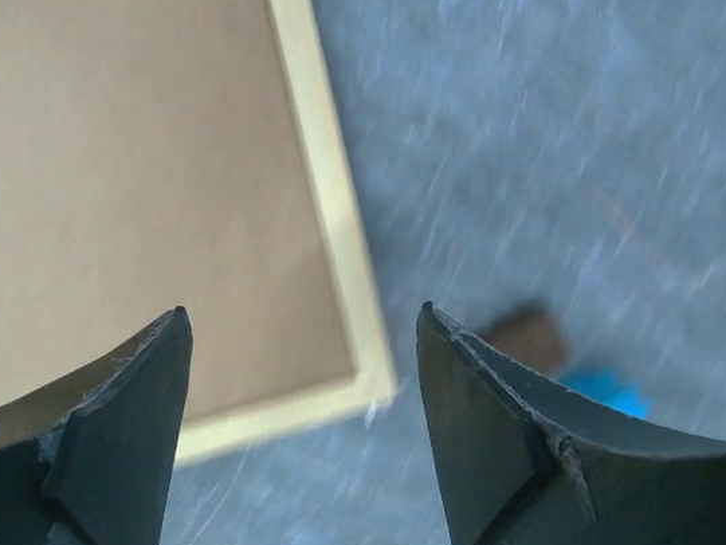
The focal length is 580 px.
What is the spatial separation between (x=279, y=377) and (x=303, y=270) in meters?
0.051

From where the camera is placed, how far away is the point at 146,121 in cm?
22.4

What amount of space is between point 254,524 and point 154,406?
0.193 metres

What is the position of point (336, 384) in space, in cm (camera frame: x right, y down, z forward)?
(-1.3, 5.2, 27.2)

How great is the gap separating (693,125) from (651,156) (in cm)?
2.5

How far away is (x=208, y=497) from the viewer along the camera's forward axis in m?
0.269

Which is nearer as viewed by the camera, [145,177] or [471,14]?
[145,177]

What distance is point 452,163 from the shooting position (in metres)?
0.264

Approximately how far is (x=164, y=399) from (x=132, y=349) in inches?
0.58

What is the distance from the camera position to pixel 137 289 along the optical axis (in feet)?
0.783

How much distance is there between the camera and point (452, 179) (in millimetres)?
266

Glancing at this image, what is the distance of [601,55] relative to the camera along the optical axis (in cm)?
27.0

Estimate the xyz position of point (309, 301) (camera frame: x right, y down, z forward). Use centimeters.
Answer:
(-2.5, 1.3, 26.1)

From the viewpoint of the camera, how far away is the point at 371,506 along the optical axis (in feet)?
0.952

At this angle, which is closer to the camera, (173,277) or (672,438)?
(672,438)

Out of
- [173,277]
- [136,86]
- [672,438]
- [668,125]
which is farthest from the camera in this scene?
[668,125]

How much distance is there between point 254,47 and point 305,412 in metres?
0.162

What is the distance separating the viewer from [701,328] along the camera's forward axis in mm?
314

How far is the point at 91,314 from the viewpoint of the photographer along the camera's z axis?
0.235m

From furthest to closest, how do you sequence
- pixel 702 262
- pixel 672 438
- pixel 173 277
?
1. pixel 702 262
2. pixel 173 277
3. pixel 672 438

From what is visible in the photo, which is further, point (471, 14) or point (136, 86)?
point (471, 14)

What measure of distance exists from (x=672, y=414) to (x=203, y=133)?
0.908 ft

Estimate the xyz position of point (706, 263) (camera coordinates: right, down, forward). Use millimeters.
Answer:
(171, -5, 306)
